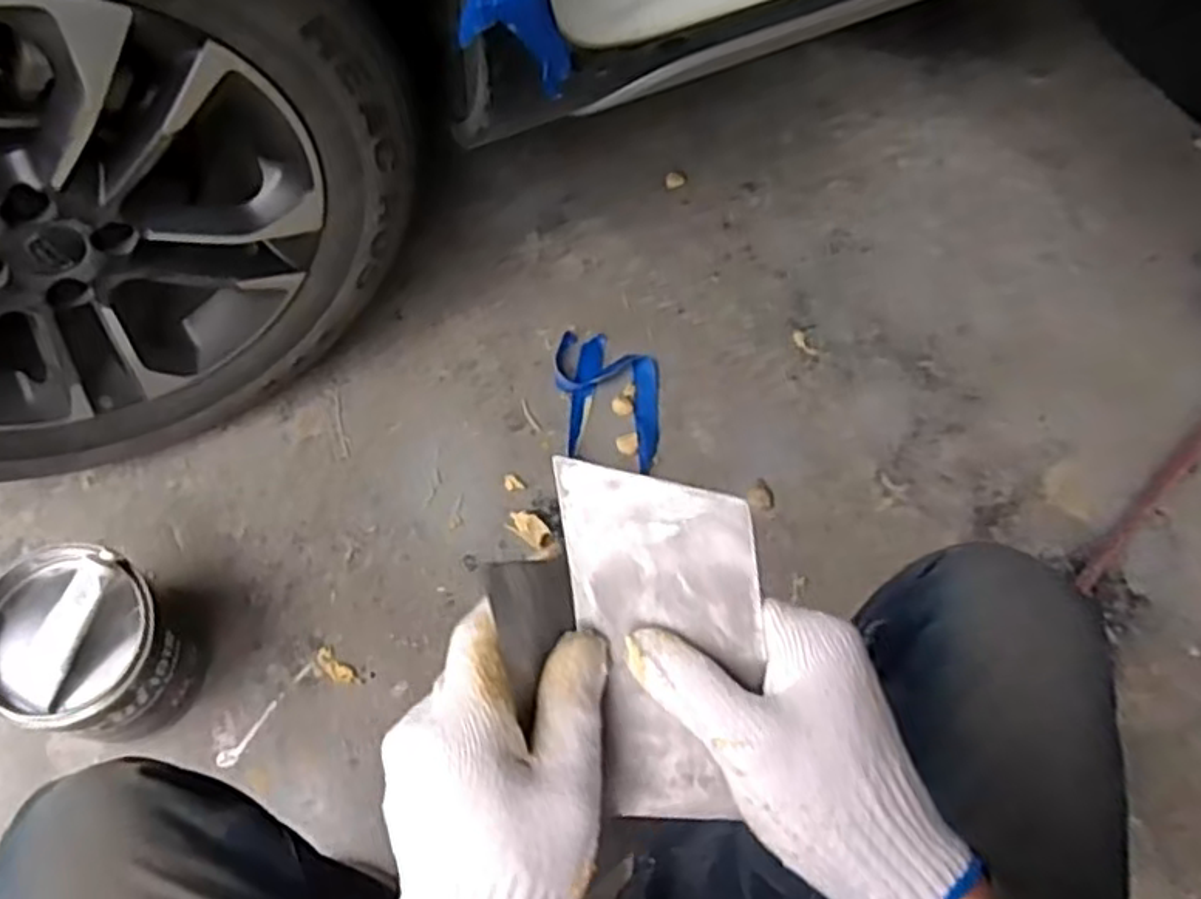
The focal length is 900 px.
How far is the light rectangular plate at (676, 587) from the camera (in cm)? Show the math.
Endpoints: (651, 477), (699, 820)
Physical size ≈ 13.5 cm
Apparent size = √((699 − 651)² + (820 − 477)²) = 346 px
Distance = focal length × physical size / apparent size = 900 × 13.5 / 346 = 35.1 cm
